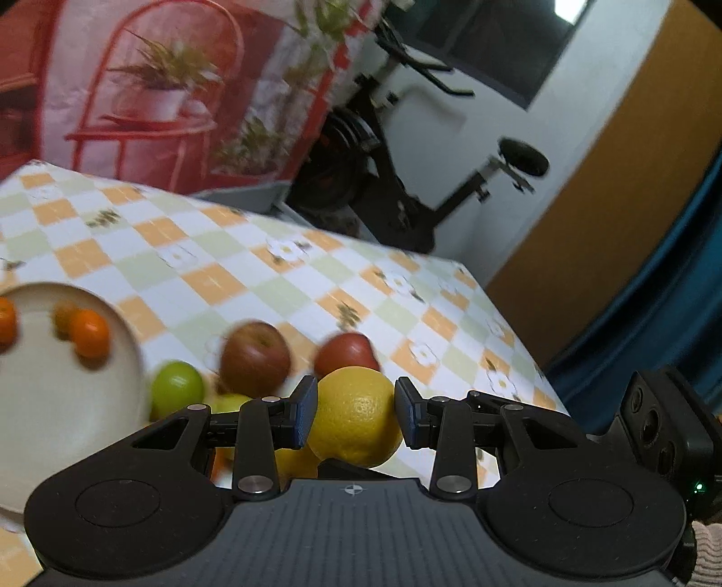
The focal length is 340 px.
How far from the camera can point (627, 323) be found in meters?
0.695

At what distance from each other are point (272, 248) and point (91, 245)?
241 mm

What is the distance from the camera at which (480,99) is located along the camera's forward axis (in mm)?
1215

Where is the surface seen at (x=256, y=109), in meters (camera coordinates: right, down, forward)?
(-0.311, -0.622, 0.916)

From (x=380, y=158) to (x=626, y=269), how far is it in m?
0.984

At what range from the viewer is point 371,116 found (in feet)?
3.980

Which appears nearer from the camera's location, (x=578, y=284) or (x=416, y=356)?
(x=416, y=356)

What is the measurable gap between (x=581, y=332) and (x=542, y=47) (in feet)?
4.202

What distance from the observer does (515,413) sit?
0.091m

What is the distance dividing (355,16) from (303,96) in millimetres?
368

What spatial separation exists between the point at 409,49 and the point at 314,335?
1607 millimetres

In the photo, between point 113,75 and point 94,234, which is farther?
point 113,75

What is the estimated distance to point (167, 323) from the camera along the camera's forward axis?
28.0 centimetres

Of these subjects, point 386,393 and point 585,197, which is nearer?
point 386,393

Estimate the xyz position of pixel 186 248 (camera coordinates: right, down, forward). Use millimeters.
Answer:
(-201, -68, 364)

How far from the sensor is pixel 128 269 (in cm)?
29.6

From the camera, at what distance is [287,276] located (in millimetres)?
415

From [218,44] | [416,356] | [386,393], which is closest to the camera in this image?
[386,393]

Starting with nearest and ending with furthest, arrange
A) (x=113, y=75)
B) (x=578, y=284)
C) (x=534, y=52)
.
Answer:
1. (x=113, y=75)
2. (x=578, y=284)
3. (x=534, y=52)

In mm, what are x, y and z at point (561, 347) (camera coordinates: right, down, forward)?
(623, 128, 876)

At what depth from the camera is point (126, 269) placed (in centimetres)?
29.6

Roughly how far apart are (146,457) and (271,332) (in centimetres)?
20.4

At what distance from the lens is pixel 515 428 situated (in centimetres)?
8.2
